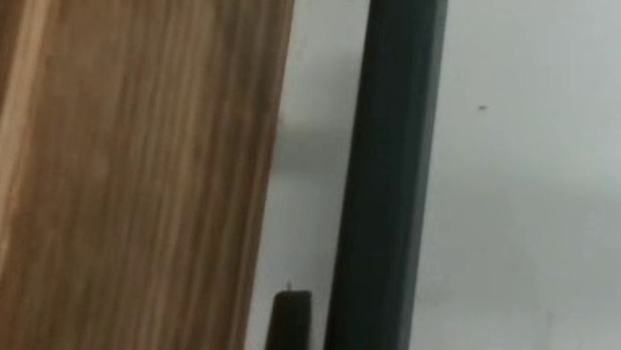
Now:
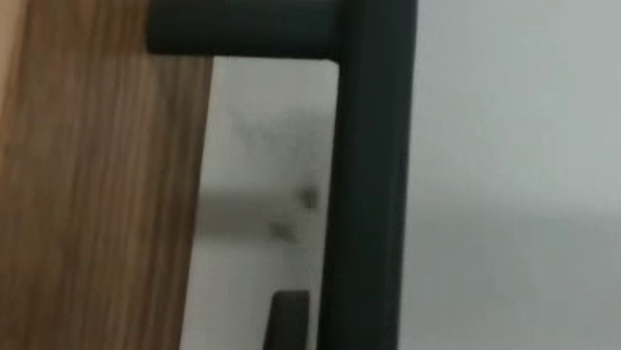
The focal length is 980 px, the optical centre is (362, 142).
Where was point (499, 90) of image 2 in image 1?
out of view
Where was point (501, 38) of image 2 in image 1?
out of view
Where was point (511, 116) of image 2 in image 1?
out of view
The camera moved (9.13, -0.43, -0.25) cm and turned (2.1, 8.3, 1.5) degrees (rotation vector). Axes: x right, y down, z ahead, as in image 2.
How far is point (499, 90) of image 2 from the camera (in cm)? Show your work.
Match in image 1: out of view, so can't triangulate
Depth: about 26.7 cm
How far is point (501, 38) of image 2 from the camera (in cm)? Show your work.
Match in image 1: out of view, so can't triangulate
Depth: about 27.2 cm
